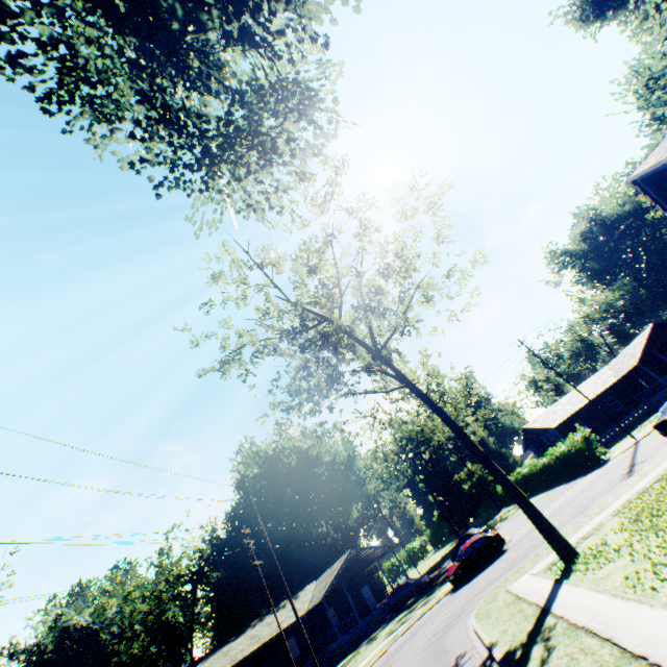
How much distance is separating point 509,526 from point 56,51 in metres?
45.4

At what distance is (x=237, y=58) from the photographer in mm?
18688

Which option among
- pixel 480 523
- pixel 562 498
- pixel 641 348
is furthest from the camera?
pixel 480 523

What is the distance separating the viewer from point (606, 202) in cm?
6844

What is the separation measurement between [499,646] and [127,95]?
2706 cm

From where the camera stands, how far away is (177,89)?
555 inches

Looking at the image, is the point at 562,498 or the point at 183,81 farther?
the point at 562,498

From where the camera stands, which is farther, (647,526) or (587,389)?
(587,389)

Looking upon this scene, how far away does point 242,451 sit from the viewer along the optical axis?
181 ft

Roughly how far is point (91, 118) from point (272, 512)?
52486mm

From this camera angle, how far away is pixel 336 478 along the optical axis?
6538 cm

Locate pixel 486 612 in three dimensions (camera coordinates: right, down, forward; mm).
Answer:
(6359, 11612, 13891)

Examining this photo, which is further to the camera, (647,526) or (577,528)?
(577,528)

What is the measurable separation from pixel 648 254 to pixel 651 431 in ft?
237

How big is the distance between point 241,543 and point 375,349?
47264 mm

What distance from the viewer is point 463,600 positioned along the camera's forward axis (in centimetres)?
1856

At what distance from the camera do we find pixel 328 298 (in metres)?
14.1

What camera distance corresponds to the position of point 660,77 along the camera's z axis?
605 inches

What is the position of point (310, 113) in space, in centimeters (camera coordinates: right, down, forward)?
(-132, -1242, 1880)

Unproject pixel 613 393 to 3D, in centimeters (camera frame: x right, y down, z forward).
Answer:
(3375, 723, 4022)

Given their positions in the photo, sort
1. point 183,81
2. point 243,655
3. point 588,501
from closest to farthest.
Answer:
point 183,81 < point 588,501 < point 243,655

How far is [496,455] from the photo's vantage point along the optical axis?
7100cm

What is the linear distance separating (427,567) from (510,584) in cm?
4470
